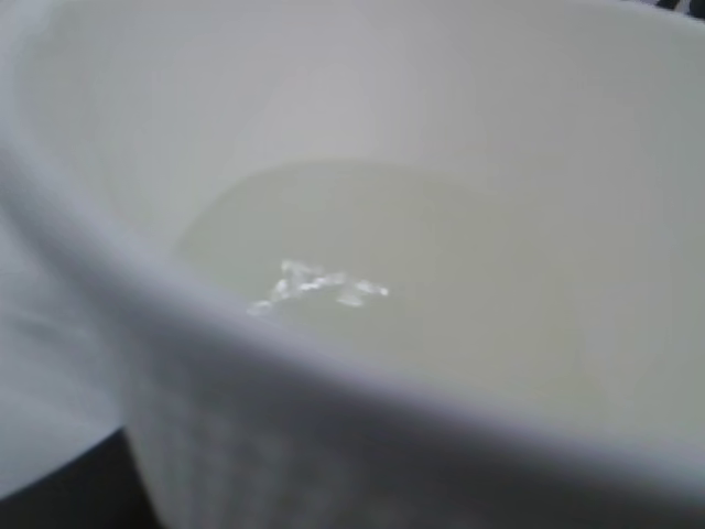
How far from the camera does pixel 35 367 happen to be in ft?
0.76

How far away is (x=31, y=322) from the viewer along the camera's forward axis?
0.25m

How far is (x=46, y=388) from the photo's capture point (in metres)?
0.23

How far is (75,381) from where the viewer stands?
230mm

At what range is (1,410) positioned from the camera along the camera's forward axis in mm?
213

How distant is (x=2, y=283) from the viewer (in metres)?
0.26

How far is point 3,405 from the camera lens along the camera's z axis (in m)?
0.21
